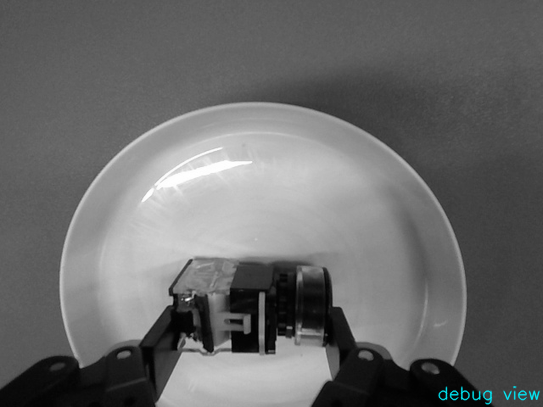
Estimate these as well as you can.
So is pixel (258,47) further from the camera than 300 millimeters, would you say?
No.
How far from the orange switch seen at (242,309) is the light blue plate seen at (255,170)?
62 millimeters.
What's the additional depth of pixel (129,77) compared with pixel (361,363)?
45 millimeters.
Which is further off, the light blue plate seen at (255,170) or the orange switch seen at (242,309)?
The light blue plate.
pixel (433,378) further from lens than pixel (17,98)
No.
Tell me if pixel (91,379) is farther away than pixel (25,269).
No.
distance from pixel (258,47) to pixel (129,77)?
62 millimeters.
